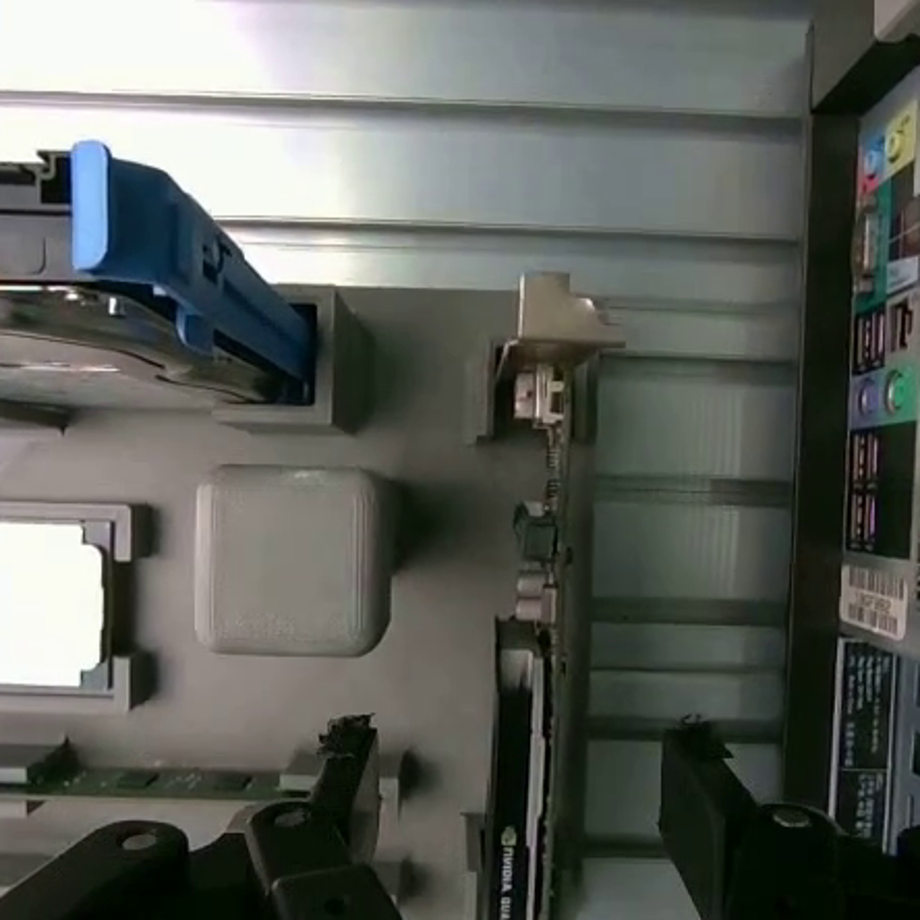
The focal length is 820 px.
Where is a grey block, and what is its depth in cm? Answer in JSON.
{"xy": [295, 543], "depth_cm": 12.2}
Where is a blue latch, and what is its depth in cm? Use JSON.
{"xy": [137, 228], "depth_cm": 10.7}
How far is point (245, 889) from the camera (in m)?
0.094
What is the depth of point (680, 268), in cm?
26.5
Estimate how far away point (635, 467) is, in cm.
26.8
